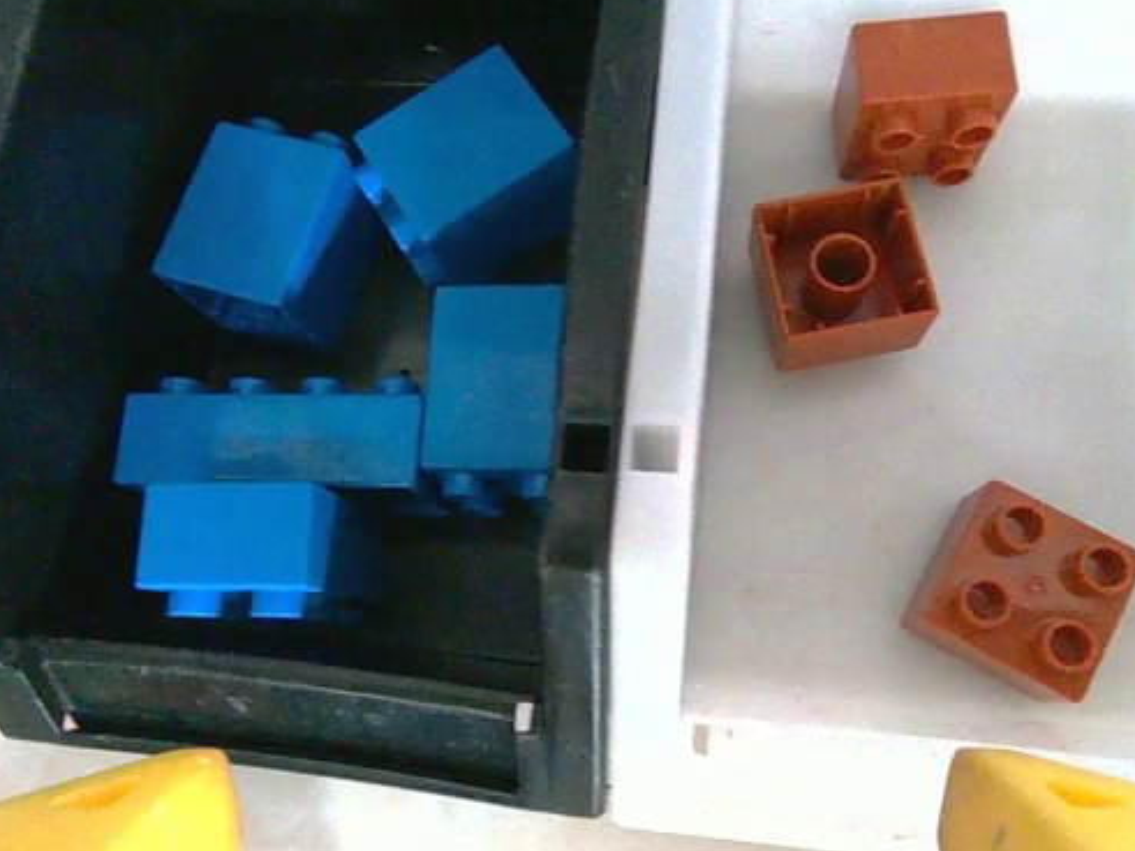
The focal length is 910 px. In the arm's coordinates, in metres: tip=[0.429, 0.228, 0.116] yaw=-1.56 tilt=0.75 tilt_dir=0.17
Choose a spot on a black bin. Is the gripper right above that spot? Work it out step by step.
Black bin: at (620, 306)
Spot straight below the gripper: (637, 769)
Gap right in the picture: about 0.003 m
Gap up in the picture: about 0.065 m
Picture right, in the arm's axes = (cos(yaw), sin(yaw)) = (cos(-1.56), sin(-1.56)) = (0.011, -1.000)
Picture up, in the arm's axes = (-sin(yaw), cos(yaw)) = (1.000, 0.011)
Move = gap right * picture right + gap up * picture up = 0.003 * (0.011, -1.000) + 0.065 * (1.000, 0.011) = (0.065, -0.002) m
Goal = tip + move = (0.429, 0.228) + (0.065, -0.002) = (0.494, 0.226) m
Length of the move = sqrt(0.065^2 + (-0.002)^2) = 0.065 m
Lined up (within 0.02 m)? 0.065 >= 0.02, so no
